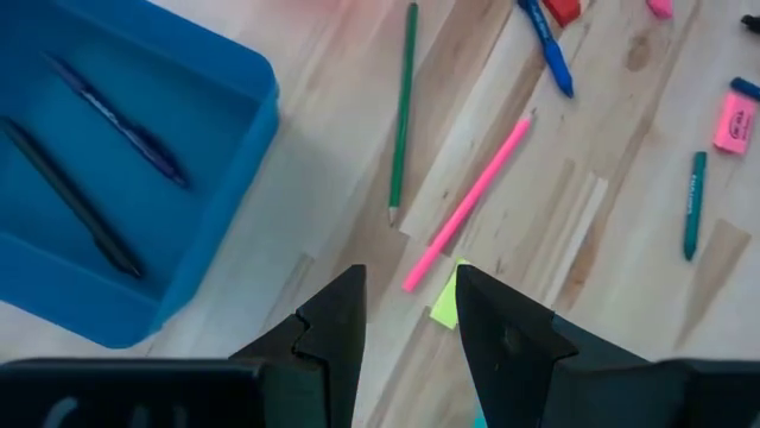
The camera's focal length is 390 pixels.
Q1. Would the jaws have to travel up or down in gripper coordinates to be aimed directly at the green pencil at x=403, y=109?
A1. Move up.

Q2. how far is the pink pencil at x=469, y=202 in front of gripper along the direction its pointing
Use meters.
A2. Around 0.181 meters forward.

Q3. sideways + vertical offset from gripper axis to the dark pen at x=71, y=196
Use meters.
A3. Move 0.229 meters left and 0.022 meters down.

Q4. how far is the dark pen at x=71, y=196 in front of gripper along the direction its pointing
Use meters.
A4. Around 0.159 meters forward.

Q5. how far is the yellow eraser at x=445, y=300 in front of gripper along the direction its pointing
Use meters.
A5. Around 0.155 meters forward.

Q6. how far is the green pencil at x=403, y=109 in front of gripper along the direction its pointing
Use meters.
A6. Around 0.211 meters forward.

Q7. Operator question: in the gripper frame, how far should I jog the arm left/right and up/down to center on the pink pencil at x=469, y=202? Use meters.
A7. Shift 0.055 meters right and 0.033 meters down.

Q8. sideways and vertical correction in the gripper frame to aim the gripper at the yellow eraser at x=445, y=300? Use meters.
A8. Move 0.037 meters right and 0.102 meters down.

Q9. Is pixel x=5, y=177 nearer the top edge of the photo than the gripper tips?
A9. Yes.

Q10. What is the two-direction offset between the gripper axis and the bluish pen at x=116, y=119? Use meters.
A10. Go 0.202 meters left and 0.028 meters up.

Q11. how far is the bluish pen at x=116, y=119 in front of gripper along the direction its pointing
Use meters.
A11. Around 0.184 meters forward.

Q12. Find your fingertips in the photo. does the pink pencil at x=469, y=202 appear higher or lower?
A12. In the photo, the pink pencil at x=469, y=202 appears higher than the fingertips.

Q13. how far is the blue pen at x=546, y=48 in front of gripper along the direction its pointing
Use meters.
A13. Around 0.238 meters forward.

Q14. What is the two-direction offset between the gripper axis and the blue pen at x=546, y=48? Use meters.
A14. The gripper should go 0.121 meters right and 0.078 meters up.

